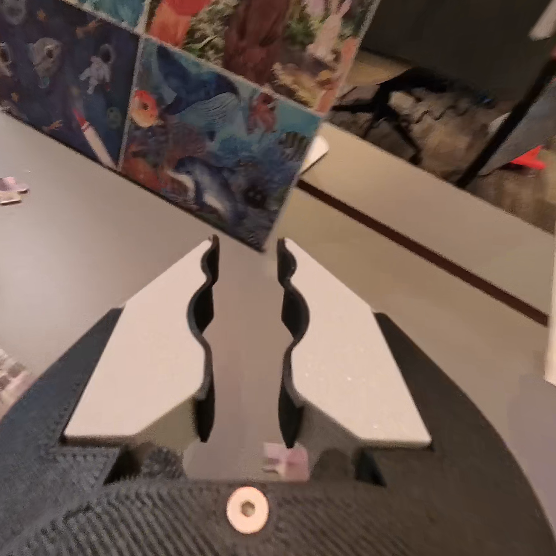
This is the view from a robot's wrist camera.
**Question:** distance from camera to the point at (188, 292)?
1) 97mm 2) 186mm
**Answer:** 1

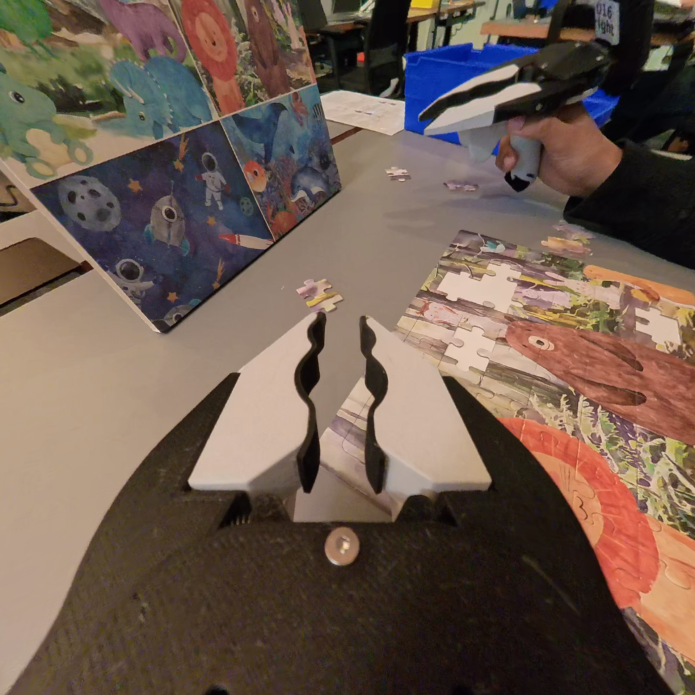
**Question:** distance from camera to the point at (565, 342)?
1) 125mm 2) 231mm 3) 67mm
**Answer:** 2

